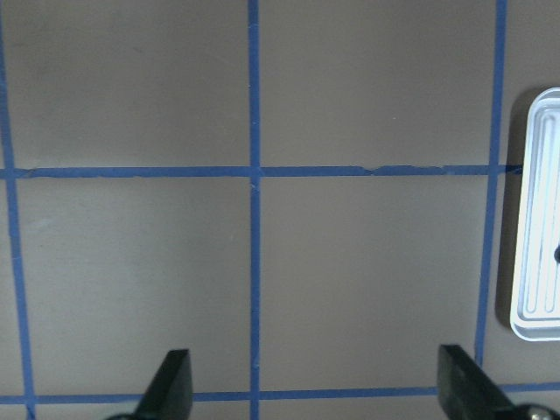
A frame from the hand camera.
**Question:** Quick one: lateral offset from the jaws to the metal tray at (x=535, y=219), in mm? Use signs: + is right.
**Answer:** 248

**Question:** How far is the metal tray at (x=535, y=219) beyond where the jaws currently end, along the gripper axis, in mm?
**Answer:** 264

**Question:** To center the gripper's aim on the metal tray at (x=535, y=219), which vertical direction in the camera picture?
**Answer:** up

